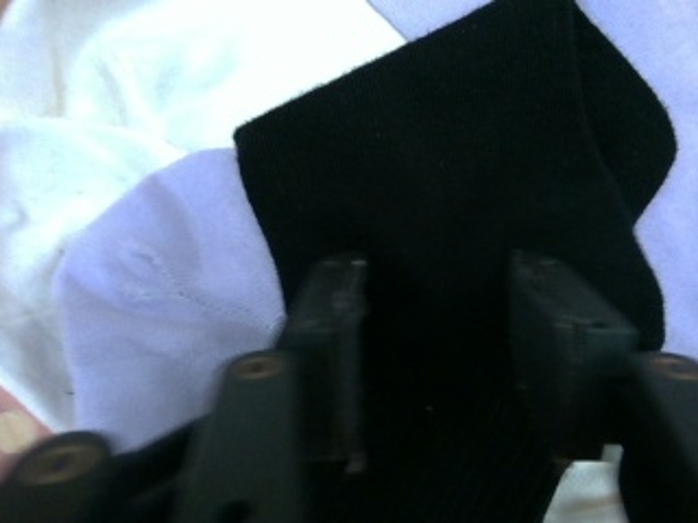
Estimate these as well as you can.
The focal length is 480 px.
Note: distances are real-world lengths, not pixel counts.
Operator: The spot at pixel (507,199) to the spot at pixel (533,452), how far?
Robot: ~4.9 centimetres
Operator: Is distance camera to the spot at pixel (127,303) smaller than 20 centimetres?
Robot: Yes
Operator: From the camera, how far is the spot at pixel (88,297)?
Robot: ~10.7 centimetres
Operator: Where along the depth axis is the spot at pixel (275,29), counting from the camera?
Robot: ~12.5 centimetres
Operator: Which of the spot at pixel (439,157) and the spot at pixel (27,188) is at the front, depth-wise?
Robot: The spot at pixel (439,157)
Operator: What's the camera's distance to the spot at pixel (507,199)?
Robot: ~9.1 centimetres
